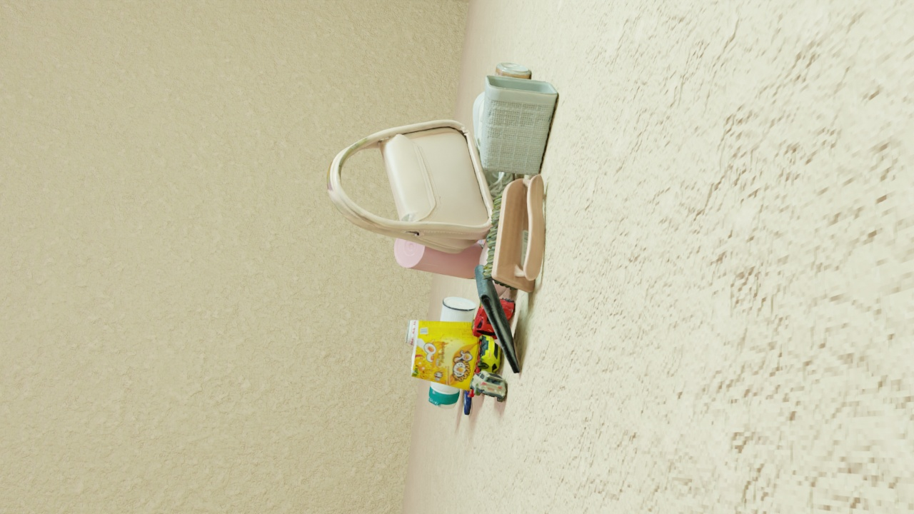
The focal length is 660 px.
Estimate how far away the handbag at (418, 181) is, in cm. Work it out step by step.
Edges: (327, 186), (487, 186)
Physical span across the line of sight ≈ 23.0 cm
Span in pixels = 487 - 327 = 160 px
Distance from the camera = focal length × physical span / span in pixels = 660 × 23.0 / 160 = 94.9 cm
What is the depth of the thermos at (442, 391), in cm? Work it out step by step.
Edges: (459, 296), (441, 406)
Physical span across the line of sight ≈ 22.2 cm
Span in pixels = √((459 - 441)² + (406 - 296)²) = 111 px
Distance from the camera = focal length × physical span / span in pixels = 660 × 22.2 / 111 = 132.0 cm
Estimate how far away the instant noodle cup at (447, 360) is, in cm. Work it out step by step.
Edges: (408, 341), (478, 342)
Physical span across the line of sight ≈ 11.8 cm
Span in pixels = √((478 - 408)² + (342 - 341)²) = 70 px
Distance from the camera = focal length × physical span / span in pixels = 660 × 11.8 / 70 = 111.3 cm
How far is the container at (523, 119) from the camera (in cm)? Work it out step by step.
Edges: (520, 78), (520, 174)
Physical span across the line of sight ≈ 13.0 cm
Span in pixels = 174 - 78 = 96 px
Distance from the camera = focal length × physical span / span in pixels = 660 × 13.0 / 96 = 89.4 cm
